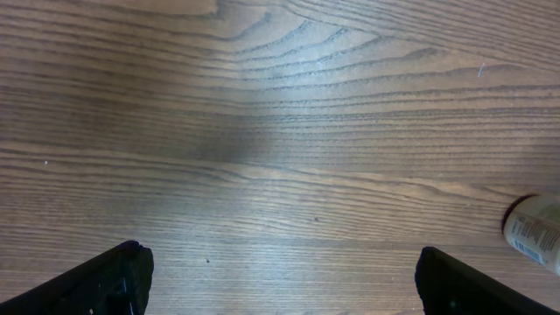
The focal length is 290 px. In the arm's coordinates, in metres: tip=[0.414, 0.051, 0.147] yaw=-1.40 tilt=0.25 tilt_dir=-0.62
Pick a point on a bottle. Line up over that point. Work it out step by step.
Bottle: at (531, 219)
Spot straight below the gripper: (248, 147)
Error right in the image ≈ 0.289 m
Error up in the image ≈ -0.080 m
Image right, in the arm's axes = (cos(yaw), sin(yaw)) = (cos(-1.40), sin(-1.40)) = (0.170, -0.985)
Image up, in the arm's axes = (-sin(yaw), cos(yaw)) = (0.985, 0.170)
Move = error right × image right + error up × image up = 0.289 × (0.170, -0.985) + (-0.080) × (0.985, 0.170) = (-0.030, -0.298) m
Target = tip + move = (0.414, 0.051) + (-0.030, -0.298) = (0.384, -0.247) m
Length of the move = √((-0.030)² + (-0.298)²) = 0.300 m
Lined up already (within 0.02 m)? 0.300 ≥ 0.02, so no
